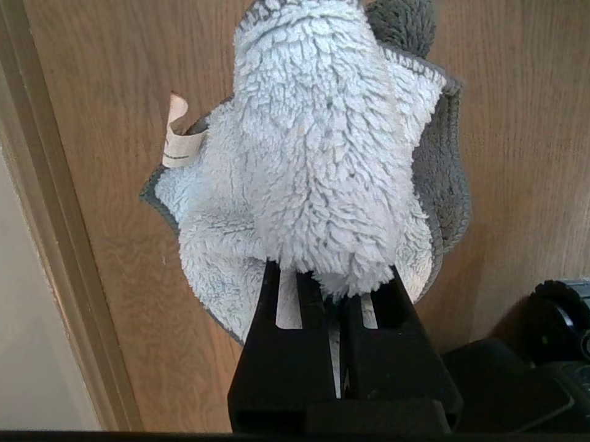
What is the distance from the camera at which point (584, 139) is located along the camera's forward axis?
0.432 meters

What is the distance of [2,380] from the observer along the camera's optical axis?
396 mm

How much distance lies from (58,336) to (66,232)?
123mm

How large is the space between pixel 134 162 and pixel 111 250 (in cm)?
11.6

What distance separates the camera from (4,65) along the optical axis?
14.59 inches

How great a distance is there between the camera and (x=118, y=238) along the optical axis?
471mm

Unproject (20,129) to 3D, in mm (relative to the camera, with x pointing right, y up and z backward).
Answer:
(-273, 92, -391)

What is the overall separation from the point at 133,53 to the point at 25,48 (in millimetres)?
100

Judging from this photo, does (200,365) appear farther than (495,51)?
Yes

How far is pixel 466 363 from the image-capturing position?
1.522 feet

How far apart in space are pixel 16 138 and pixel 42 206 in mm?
73

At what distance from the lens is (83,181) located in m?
0.442

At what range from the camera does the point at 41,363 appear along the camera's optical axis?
43.9 cm

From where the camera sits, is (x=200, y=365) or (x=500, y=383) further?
(x=200, y=365)

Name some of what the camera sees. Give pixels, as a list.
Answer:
- cloth (318,153)

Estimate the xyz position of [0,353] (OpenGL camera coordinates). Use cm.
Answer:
(-29.7, -13.4, -39.2)

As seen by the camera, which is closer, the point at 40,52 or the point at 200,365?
the point at 40,52

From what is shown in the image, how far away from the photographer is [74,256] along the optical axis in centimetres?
45.9
